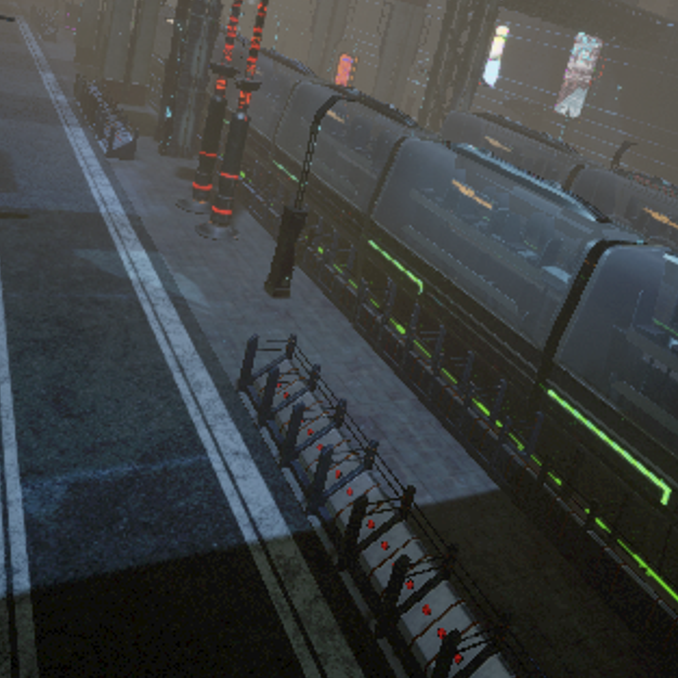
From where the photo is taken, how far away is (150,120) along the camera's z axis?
35.1m

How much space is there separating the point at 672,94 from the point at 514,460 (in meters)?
33.0

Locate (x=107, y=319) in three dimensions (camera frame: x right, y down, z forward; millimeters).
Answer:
(-5051, -588, 16498)

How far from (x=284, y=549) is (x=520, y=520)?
4.37 m

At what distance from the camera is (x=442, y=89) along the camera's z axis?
34807mm

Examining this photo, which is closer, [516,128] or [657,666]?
[657,666]

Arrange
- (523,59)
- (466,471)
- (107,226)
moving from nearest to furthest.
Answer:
(466,471) → (107,226) → (523,59)

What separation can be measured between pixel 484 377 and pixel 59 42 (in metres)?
48.3

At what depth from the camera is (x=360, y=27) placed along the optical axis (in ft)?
226

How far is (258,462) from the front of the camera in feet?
43.1

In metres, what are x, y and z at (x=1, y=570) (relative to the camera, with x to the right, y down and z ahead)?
(-4.19, 2.79, 10.29)

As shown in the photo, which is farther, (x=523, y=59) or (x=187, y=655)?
(x=523, y=59)

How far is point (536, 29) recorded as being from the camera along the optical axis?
151 ft

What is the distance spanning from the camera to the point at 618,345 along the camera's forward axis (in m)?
14.9

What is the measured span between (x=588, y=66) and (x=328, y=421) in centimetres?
3858

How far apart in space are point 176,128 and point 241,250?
10.1 metres

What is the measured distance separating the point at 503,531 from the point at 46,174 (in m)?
19.4

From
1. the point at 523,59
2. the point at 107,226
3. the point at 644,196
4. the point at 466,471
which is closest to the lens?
the point at 466,471

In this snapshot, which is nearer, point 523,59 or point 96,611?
point 96,611

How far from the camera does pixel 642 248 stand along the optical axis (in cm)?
1379

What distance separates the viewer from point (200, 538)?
11.4 meters

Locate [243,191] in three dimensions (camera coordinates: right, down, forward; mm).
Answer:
(-3486, -5573, 25948)

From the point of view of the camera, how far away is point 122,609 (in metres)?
10.1
